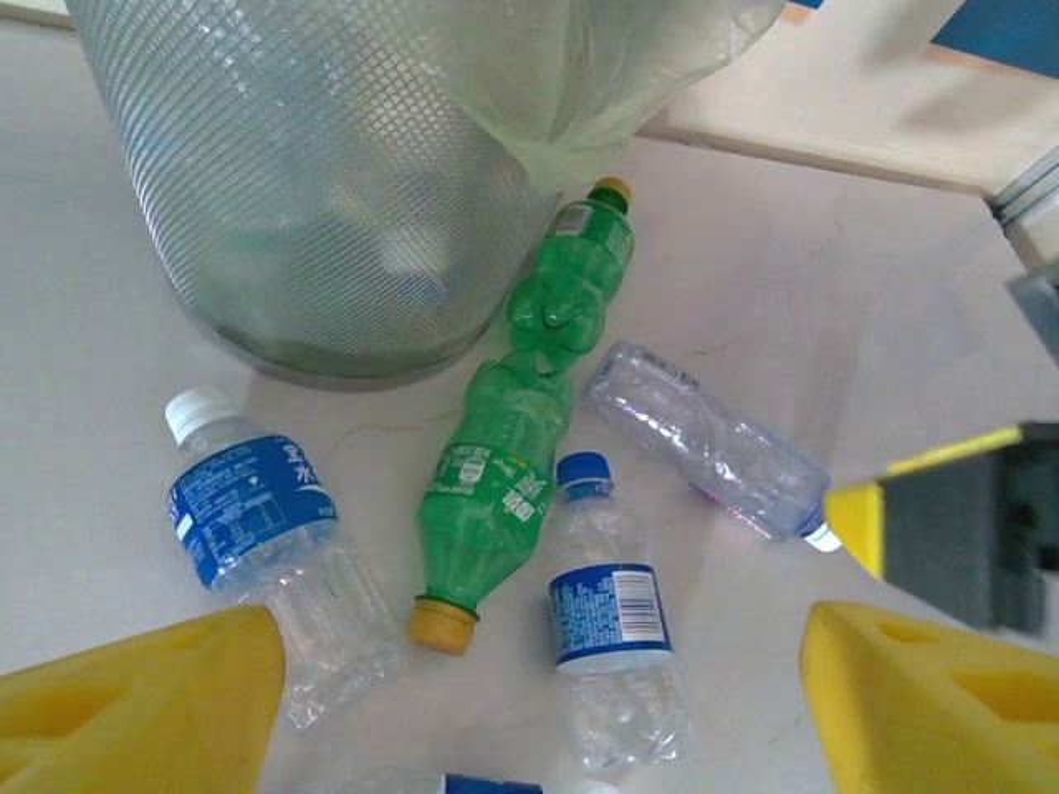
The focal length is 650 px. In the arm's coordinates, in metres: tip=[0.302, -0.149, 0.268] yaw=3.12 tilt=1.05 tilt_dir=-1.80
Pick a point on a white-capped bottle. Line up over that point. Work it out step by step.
White-capped bottle: pixel (267, 530)
Spot straight below the gripper: (360, 752)
Gap right in the image: about -0.055 m
Gap up in the image: about 0.078 m
Image right, in the arm's axes = (cos(yaw), sin(yaw)) = (cos(3.12), sin(3.12)) = (-1.000, 0.022)
Image up, in the arm's axes = (-sin(yaw), cos(yaw)) = (-0.022, -1.000)
Move = gap right * image right + gap up * image up = -0.055 * (-1.000, 0.022) + 0.078 * (-0.022, -1.000) = (0.053, -0.079) m
Goal = tip + move = (0.302, -0.149) + (0.053, -0.079) = (0.355, -0.228) m
Distance to move = sqrt(0.053^2 + (-0.079)^2) = 0.095 m
Lined up before the move (within 0.02 m)? 0.095 >= 0.02, so no
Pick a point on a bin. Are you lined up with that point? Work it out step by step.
Bin: pixel (316, 184)
Spot straight below the gripper: (360, 752)
Gap right in the image: about -0.055 m
Gap up in the image: about 0.169 m
Image right, in the arm's axes = (cos(yaw), sin(yaw)) = (cos(3.12), sin(3.12)) = (-1.000, 0.022)
Image up, in the arm's axes = (-sin(yaw), cos(yaw)) = (-0.022, -1.000)
Move = gap right * image right + gap up * image up = -0.055 * (-1.000, 0.022) + 0.169 * (-0.022, -1.000) = (0.051, -0.170) m
Goal = tip + move = (0.302, -0.149) + (0.051, -0.170) = (0.353, -0.319) m
Distance to move = sqrt(0.051^2 + (-0.170)^2) = 0.177 m
Lined up (within 0.02 m)? 0.177 >= 0.02, so no
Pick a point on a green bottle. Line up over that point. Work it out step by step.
Green bottle: pixel (488, 472)
Spot straight below the gripper: (360, 752)
Gap right in the image: about 0.039 m
Gap up in the image: about 0.117 m
Image right, in the arm's axes = (cos(yaw), sin(yaw)) = (cos(3.12), sin(3.12)) = (-1.000, 0.022)
Image up, in the arm's axes = (-sin(yaw), cos(yaw)) = (-0.022, -1.000)
Move = gap right * image right + gap up * image up = 0.039 * (-1.000, 0.022) + 0.117 * (-0.022, -1.000) = (-0.042, -0.116) m
Goal = tip + move = (0.302, -0.149) + (-0.042, -0.116) = (0.260, -0.265) m
Distance to move = sqrt((-0.042)^2 + (-0.116)^2) = 0.123 m
Lined up before the move (within 0.02 m)? 0.123 >= 0.02, so no
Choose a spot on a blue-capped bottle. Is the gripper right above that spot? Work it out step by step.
Blue-capped bottle: pixel (604, 622)
Spot straight below the gripper: (360, 752)
Gap right in the image: about 0.100 m
Gap up in the image: about 0.052 m
Image right, in the arm's axes = (cos(yaw), sin(yaw)) = (cos(3.12), sin(3.12)) = (-1.000, 0.022)
Image up, in the arm's axes = (-sin(yaw), cos(yaw)) = (-0.022, -1.000)
Move = gap right * image right + gap up * image up = 0.100 * (-1.000, 0.022) + 0.052 * (-0.022, -1.000) = (-0.101, -0.050) m
Goal = tip + move = (0.302, -0.149) + (-0.101, -0.050) = (0.201, -0.199) m
Distance to move = sqrt((-0.101)^2 + (-0.050)^2) = 0.113 m
Lined up (within 0.02 m)? 0.113 >= 0.02, so no
